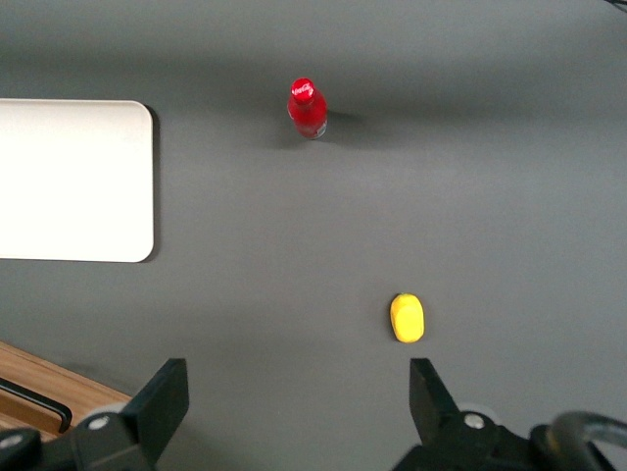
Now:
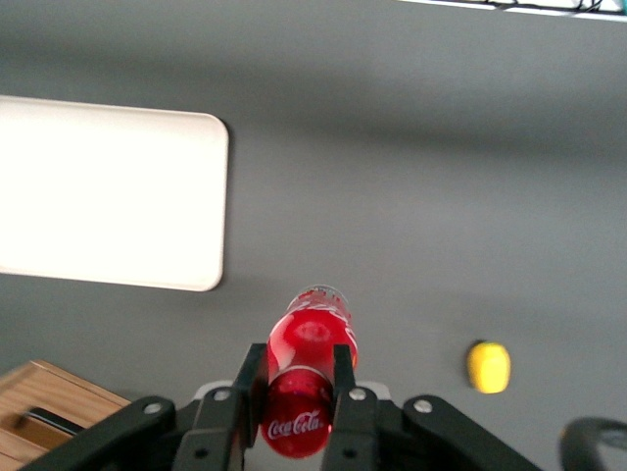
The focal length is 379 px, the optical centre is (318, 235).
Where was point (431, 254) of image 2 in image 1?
[345, 215]
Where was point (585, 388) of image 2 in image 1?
[503, 334]
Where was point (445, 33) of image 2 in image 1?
[338, 16]
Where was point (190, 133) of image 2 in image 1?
[120, 120]
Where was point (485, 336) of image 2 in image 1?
[403, 289]
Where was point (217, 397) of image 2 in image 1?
on the gripper
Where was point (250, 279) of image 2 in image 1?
[181, 248]
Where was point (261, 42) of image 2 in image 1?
[177, 36]
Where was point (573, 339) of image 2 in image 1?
[487, 287]
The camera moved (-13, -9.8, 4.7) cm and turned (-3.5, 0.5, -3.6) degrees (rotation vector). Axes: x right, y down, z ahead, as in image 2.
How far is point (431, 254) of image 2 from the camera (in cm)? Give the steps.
In image 1: (345, 215)
Lens distortion: small
With the camera's turn undone = (345, 215) rotated by (3.5, -0.5, 3.6) degrees = (344, 193)
Disparity in x = 344 - 431 = -87 px
Pixels from centre = 344 - 318 = 26 px
Depth = (focal length · move right - pixels from centre · move ahead) / disparity = (379 · (-13) - 26 · 4.7) / (-87) = (-4927 - 122.2) / (-87) = -5049.2 / (-87) = 58.0 cm
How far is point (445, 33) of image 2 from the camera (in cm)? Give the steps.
In image 1: (338, 16)
Lens distortion: small
With the camera's turn undone = (338, 16) rotated by (3.5, -0.5, 3.6) degrees = (350, -14)
Disparity in x = 350 - 445 = -95 px
Pixels from centre = 350 - 318 = 32 px
Depth = (focal length · move right - pixels from centre · move ahead) / disparity = (379 · (-13) - 32 · 4.7) / (-95) = (-4927 - 150.4) / (-95) = -5077.4 / (-95) = 53.4 cm
